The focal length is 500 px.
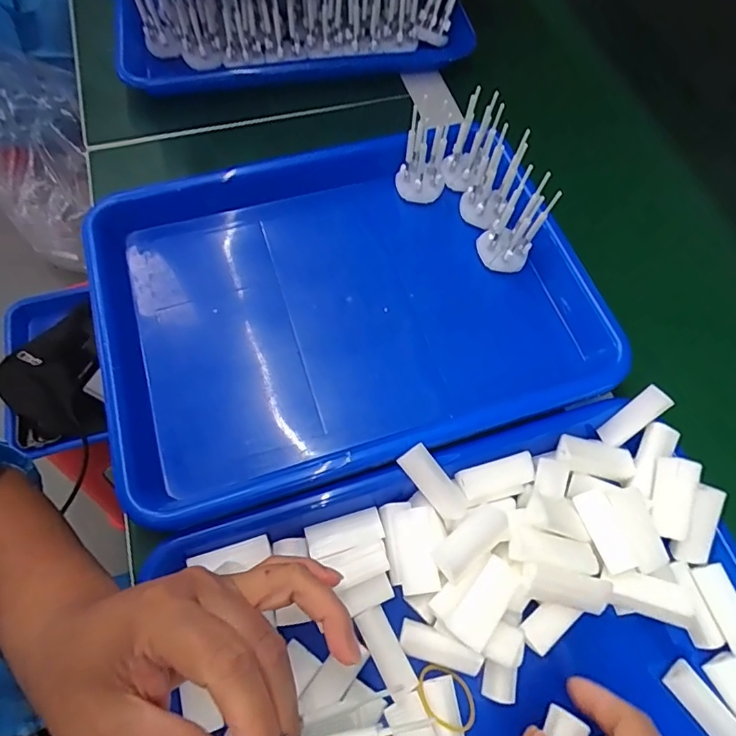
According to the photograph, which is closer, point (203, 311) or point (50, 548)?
point (50, 548)

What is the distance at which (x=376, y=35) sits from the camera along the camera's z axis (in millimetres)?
476

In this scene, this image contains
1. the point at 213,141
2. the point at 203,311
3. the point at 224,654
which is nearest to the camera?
the point at 224,654

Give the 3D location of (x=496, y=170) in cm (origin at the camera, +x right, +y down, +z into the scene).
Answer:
(9.5, -14.5, 36.6)

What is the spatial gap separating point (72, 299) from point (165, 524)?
0.566 m

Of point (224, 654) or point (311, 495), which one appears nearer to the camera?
point (224, 654)

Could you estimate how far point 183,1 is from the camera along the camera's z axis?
418mm

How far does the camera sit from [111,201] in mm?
353

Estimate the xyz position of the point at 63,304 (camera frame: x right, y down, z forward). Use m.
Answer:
(-0.437, -0.091, 0.713)

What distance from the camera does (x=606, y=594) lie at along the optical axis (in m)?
0.272

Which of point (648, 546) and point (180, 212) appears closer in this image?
point (648, 546)

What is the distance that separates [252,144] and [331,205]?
0.134 m

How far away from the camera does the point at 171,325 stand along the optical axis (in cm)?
35.6

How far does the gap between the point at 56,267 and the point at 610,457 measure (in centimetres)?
122.6

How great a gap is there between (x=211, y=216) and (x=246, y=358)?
12.6 cm

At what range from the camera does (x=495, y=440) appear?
312 millimetres

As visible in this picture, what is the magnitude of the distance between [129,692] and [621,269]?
1.355 feet

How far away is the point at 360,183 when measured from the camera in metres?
0.409

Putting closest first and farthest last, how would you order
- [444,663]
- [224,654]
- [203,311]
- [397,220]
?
[224,654]
[444,663]
[203,311]
[397,220]

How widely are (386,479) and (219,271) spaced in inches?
7.90

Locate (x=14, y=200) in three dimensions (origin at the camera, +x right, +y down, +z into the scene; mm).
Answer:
(-654, -311, 922)

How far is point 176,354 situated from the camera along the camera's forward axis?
1.116 ft

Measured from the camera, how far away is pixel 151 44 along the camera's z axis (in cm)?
45.2
